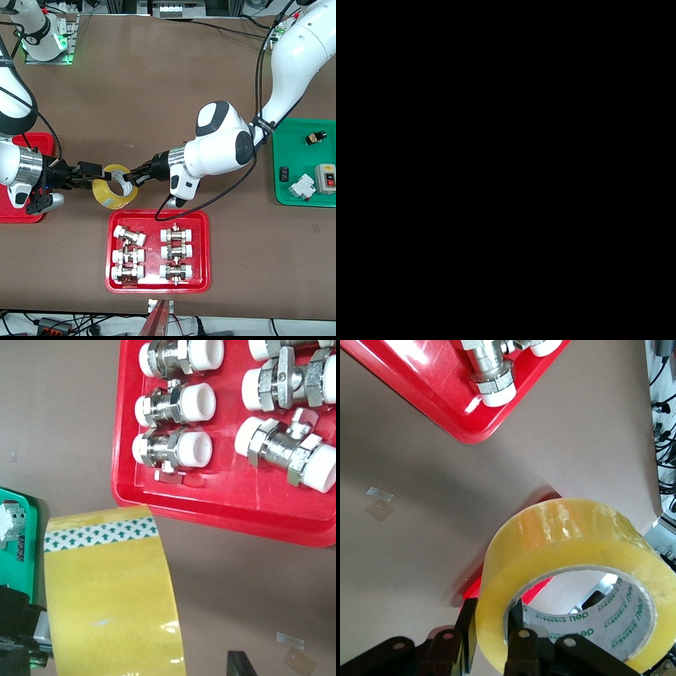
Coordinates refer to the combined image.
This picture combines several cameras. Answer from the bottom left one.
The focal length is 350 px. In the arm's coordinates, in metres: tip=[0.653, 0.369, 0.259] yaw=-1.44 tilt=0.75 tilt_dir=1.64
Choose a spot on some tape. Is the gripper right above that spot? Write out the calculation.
Tape: pixel (113, 631)
Where the gripper would land: (132, 659)
Error right in the image ≈ 0.006 m (measured in the arm's xy plane; from this camera angle, the point appears left of the landing spot)
Error up in the image ≈ 0.020 m
Image right, in the arm's axes = (cos(yaw), sin(yaw)) = (cos(-1.44), sin(-1.44)) = (0.130, -0.991)
Image up, in the arm's axes = (-sin(yaw), cos(yaw)) = (0.991, 0.130)
Move = error right · image right + error up · image up = 0.006 · (0.130, -0.991) + 0.020 · (0.991, 0.130) = (0.021, -0.003) m
Target = tip + move = (0.653, 0.369) + (0.021, -0.003) = (0.674, 0.366) m
Length of the move = √(0.021² + (-0.003)²) = 0.021 m
Lined up (within 0.02 m)? 0.021 ≥ 0.02, so no
